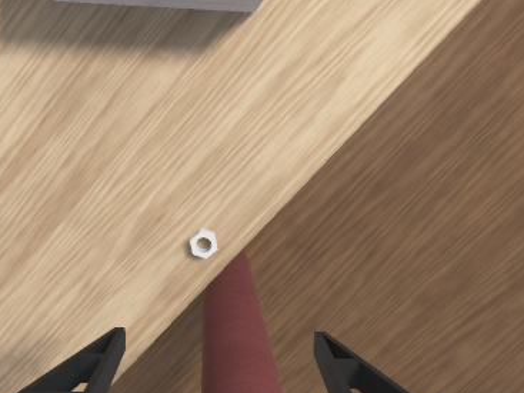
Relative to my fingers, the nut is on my left.
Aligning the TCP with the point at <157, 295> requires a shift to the left.
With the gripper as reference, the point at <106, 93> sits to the left.
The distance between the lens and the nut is 0.24 m.
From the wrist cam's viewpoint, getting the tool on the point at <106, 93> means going up.
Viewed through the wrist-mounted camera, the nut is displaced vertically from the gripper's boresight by 0.01 m up.
